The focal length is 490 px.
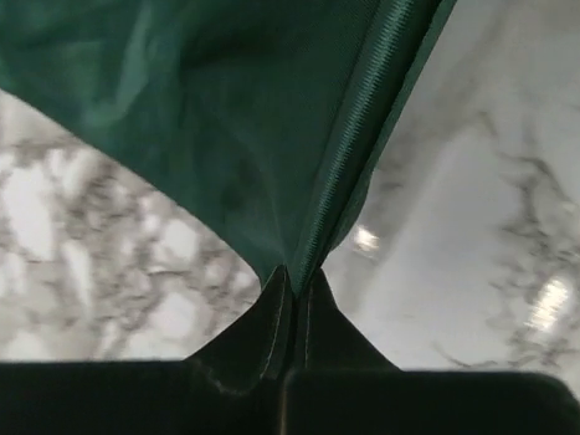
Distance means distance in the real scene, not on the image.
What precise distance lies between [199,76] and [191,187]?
52 mm

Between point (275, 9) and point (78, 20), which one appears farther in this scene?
point (78, 20)

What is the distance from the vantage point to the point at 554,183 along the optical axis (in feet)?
0.574

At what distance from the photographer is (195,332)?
10.38 inches

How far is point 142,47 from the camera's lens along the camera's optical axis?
0.744 ft

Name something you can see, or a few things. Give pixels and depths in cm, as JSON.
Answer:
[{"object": "napkin", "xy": [208, 62], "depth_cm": 21.7}]

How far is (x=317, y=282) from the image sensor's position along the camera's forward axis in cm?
12.6

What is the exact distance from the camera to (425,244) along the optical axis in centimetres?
20.2

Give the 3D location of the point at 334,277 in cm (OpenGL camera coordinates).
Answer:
(2.1, -2.8, -22.3)

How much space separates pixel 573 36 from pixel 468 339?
0.127 metres

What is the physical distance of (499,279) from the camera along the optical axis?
19.4 centimetres

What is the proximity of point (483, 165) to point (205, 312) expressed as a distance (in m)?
0.156

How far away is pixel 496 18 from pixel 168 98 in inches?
5.68

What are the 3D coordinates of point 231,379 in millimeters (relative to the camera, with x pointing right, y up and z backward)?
(-8, -23, -69)

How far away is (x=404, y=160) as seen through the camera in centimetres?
19.4

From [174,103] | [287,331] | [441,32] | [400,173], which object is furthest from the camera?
[174,103]

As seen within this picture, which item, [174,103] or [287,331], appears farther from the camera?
[174,103]

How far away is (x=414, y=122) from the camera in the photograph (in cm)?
18.8
